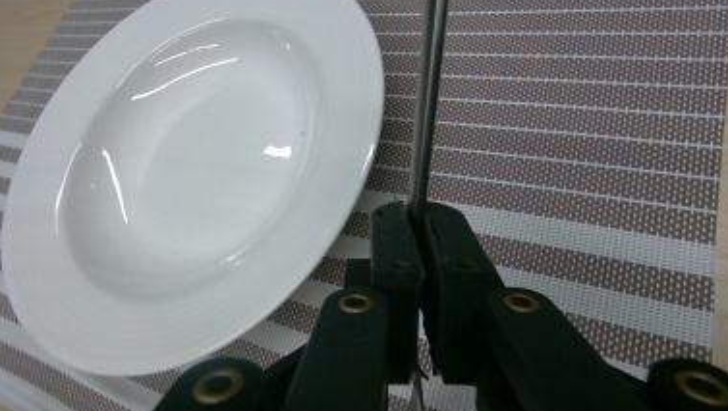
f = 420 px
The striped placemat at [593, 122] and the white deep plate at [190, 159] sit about 19.6 cm from each other.
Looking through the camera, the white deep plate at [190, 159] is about 22.7 cm away.
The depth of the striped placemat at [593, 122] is 16.7 cm.
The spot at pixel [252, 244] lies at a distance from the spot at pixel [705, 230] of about 17.3 cm.
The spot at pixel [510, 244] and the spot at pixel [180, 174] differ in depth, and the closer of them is the spot at pixel [510, 244].
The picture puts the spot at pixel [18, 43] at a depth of 36.1 cm.
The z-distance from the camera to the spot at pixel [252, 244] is 18.5 cm.
